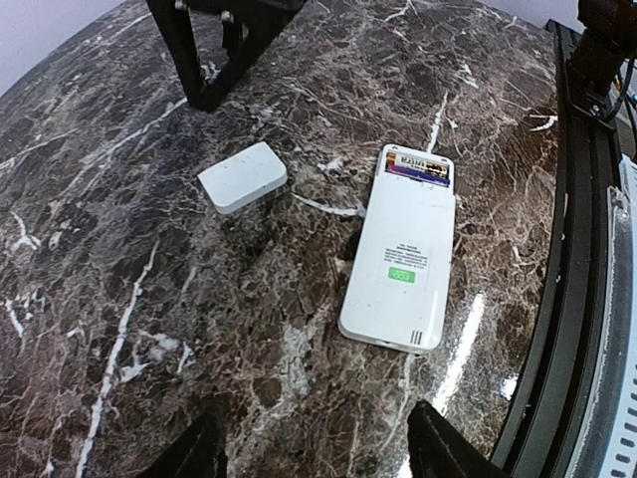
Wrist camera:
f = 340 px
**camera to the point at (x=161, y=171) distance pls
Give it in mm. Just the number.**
243

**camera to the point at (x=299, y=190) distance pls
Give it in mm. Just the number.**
229

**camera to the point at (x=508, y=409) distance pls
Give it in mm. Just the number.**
156

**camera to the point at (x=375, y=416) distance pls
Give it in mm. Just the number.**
160

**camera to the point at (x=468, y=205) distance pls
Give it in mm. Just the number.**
221

